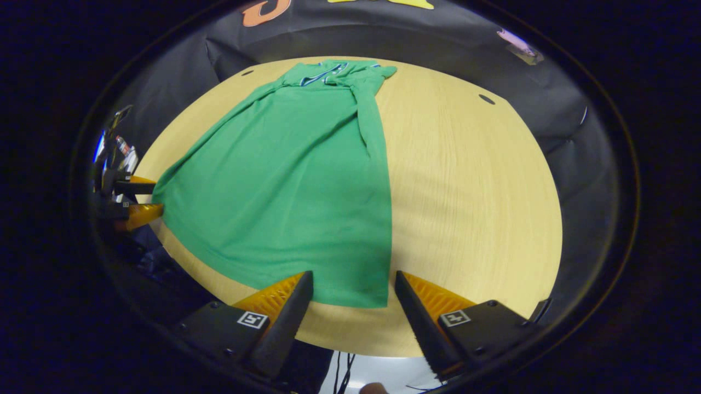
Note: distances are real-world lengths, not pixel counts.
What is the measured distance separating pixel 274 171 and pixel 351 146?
0.10 meters

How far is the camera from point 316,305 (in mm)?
134

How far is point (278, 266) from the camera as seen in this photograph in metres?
0.15

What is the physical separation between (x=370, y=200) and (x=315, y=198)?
0.184 feet

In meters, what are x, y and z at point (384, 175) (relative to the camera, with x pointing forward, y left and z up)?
(0.185, -0.036, 0.032)

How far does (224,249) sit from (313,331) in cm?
13.4

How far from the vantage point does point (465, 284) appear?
134 mm

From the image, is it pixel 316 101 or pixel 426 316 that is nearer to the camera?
pixel 426 316

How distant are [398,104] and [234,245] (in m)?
0.33

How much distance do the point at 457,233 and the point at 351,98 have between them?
27.8 centimetres

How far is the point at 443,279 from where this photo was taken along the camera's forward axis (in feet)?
0.45

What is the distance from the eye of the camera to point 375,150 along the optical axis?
0.651 ft

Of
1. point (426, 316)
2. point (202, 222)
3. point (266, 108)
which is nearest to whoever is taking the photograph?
point (426, 316)

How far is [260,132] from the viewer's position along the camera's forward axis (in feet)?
0.71

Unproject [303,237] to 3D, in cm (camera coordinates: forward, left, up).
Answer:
(16.0, 4.6, -3.8)

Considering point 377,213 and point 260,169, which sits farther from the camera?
point 260,169

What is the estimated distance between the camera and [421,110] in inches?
9.57

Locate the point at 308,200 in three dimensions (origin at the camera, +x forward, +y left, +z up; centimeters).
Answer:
(17.6, 4.4, 0.2)

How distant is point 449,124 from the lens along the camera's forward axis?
0.753ft

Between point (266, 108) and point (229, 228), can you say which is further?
point (266, 108)

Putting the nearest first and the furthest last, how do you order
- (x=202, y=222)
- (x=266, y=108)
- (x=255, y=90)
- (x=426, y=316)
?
(x=426, y=316) < (x=202, y=222) < (x=266, y=108) < (x=255, y=90)

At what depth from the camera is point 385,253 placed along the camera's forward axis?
15.2 cm

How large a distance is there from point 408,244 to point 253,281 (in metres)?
0.16
